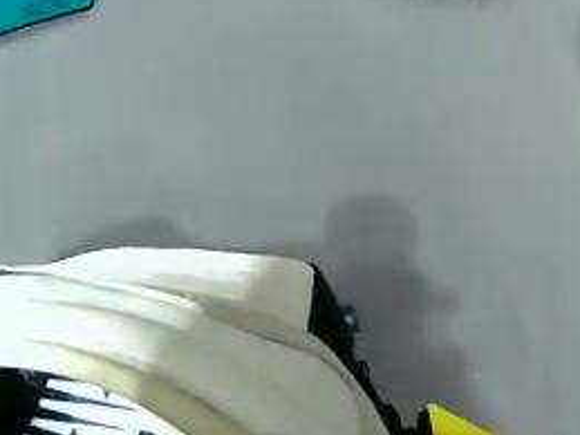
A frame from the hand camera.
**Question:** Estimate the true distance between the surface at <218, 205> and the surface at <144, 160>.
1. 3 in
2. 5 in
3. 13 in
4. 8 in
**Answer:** 1. 3 in

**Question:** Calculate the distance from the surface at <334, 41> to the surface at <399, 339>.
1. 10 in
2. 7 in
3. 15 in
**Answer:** 1. 10 in

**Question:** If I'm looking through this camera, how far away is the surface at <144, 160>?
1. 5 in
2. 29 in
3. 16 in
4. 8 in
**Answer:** 3. 16 in

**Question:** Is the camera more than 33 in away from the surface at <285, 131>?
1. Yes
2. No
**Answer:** 2. No

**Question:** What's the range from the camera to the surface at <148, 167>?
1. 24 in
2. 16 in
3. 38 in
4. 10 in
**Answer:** 2. 16 in

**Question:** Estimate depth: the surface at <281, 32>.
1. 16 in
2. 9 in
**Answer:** 1. 16 in

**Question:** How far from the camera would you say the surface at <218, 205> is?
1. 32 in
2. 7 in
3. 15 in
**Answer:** 3. 15 in

